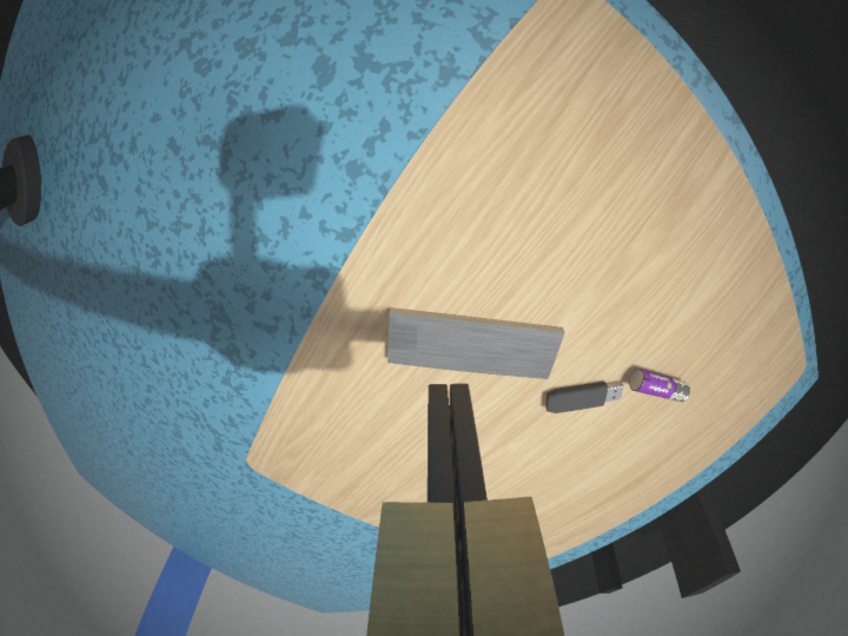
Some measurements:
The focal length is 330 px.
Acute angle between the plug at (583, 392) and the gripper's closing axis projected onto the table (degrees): 8
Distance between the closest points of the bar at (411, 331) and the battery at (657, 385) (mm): 58
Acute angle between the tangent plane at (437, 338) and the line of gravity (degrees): 90
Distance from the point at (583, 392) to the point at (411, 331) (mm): 109
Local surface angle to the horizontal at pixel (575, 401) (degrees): 0
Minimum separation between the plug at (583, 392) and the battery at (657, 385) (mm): 4
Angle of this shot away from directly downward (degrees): 30
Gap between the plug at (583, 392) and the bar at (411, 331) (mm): 13
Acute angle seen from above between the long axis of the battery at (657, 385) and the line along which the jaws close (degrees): 17
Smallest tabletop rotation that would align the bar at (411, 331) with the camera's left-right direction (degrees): 5
